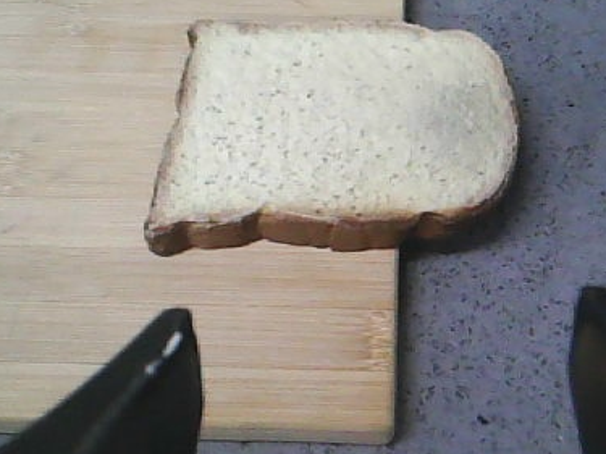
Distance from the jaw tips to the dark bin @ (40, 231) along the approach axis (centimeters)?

I don't see the dark bin anywhere in the frame.

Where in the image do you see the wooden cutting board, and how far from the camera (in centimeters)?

(58, 176), 32.1 cm

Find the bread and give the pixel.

(332, 133)

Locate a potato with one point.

I don't see the potato anywhere in the frame.

